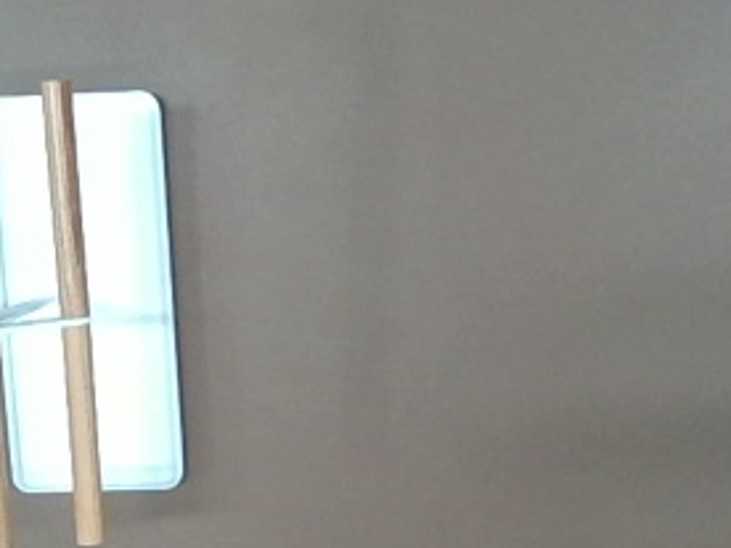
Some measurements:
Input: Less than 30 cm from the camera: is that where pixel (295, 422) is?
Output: Nope.
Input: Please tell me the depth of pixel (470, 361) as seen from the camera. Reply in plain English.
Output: 62.2 cm.
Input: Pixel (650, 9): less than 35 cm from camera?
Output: Nope.
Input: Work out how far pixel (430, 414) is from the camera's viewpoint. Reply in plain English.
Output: Looks like 62.6 cm.
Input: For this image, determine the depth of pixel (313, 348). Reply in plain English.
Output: I'd say 62.4 cm.
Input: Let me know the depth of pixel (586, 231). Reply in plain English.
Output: Maybe 61.5 cm.
